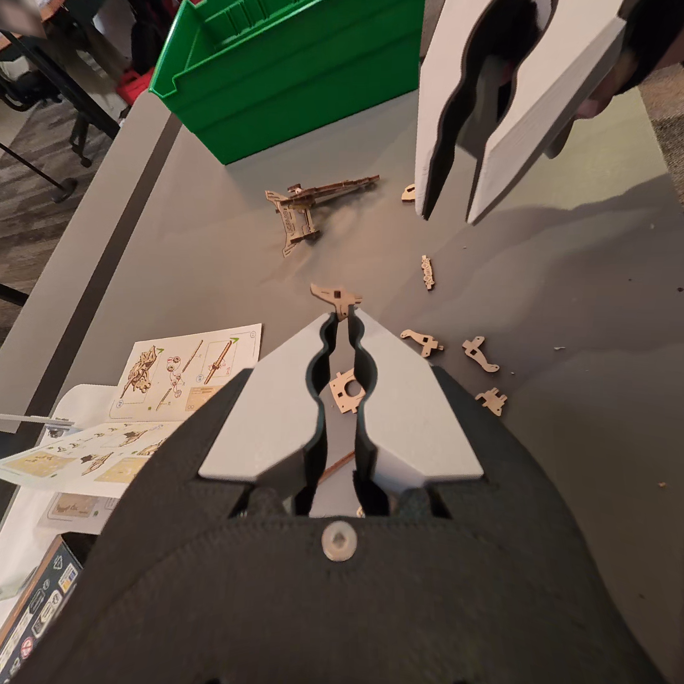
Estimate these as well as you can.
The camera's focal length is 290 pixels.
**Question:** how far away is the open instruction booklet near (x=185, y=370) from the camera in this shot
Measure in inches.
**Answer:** 11.0 inches.

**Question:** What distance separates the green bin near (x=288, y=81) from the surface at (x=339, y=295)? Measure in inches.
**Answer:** 11.9 inches.

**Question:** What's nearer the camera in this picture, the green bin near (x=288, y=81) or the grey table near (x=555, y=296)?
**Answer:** The grey table.

